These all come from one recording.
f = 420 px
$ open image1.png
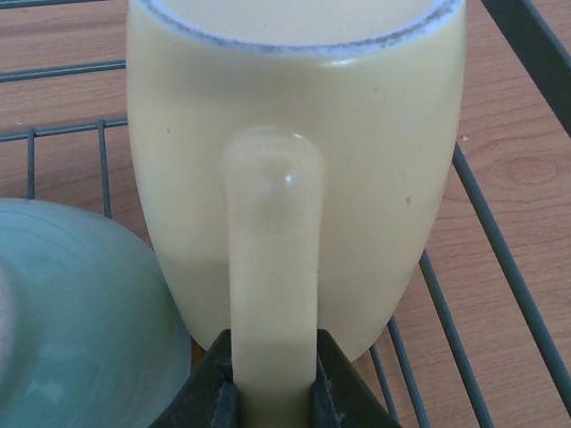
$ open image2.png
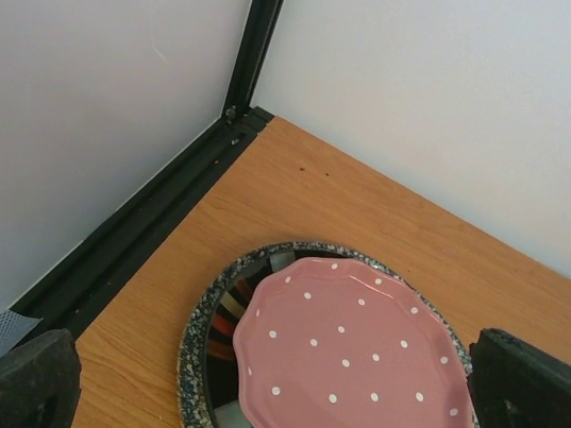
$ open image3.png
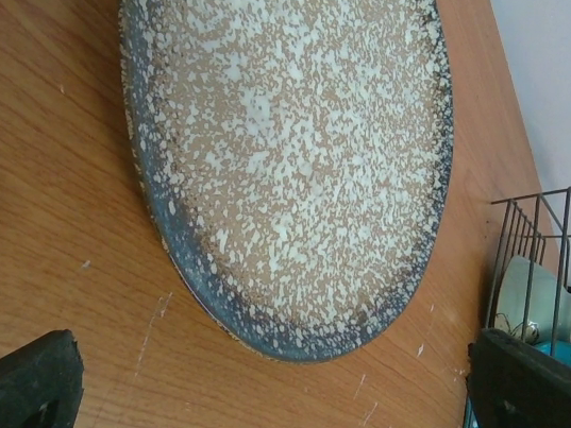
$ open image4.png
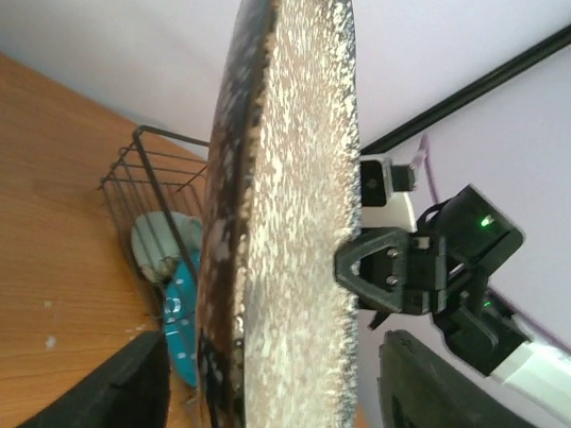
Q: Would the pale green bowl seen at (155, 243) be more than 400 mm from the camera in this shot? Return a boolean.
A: true
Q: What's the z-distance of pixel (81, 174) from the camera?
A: 529 mm
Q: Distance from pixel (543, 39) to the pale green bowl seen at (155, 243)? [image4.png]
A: 920 mm
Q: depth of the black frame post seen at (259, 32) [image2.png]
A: 520 mm
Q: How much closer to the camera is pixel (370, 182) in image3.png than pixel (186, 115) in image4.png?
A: 469 mm
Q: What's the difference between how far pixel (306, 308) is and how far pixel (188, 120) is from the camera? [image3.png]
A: 60 mm
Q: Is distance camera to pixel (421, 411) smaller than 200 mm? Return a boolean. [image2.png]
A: false
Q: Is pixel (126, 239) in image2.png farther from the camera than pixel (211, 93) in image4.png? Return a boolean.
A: false
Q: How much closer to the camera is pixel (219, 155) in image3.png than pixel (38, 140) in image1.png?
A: 27 mm
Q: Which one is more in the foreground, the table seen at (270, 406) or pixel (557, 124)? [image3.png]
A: the table seen at (270, 406)
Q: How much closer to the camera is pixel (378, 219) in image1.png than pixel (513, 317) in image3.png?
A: 372 mm
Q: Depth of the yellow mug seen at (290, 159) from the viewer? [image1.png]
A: 59 mm
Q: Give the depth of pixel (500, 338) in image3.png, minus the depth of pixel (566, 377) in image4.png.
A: -309 mm
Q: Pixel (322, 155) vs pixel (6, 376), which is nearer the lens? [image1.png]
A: pixel (322, 155)
